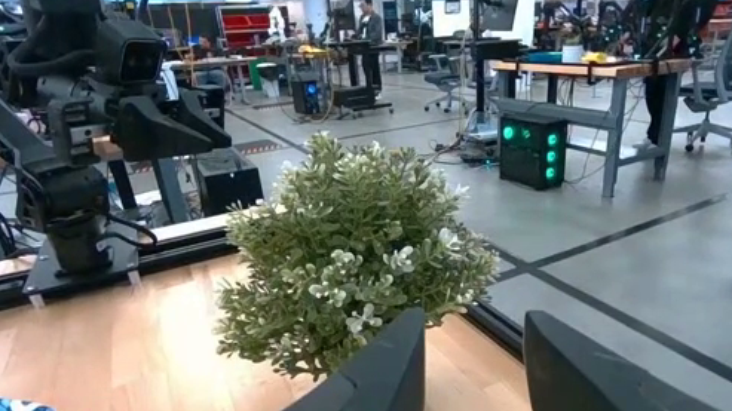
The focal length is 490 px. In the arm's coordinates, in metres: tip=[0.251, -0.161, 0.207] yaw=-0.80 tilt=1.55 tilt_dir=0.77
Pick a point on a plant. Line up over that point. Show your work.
Plant: pixel (360, 251)
Where the gripper would land: below the image
Gap right in the image ≈ -0.051 m
Gap up in the image ≈ 0.174 m
Image right, in the arm's axes = (cos(yaw), sin(yaw)) = (cos(-0.80), sin(-0.80)) = (0.697, -0.717)
Image up, in the arm's axes = (-sin(yaw), cos(yaw)) = (0.717, 0.697)
Move = gap right × image right + gap up × image up = -0.051 × (0.697, -0.717) + 0.174 × (0.717, 0.697) = (0.089, 0.158) m
Target = tip + move = (0.251, -0.161) + (0.089, 0.158) = (0.340, -0.003) m
Length of the move = √(0.089² + 0.158²) = 0.181 m
Lined up before moving (within 0.02 m)? 0.181 ≥ 0.02, so no
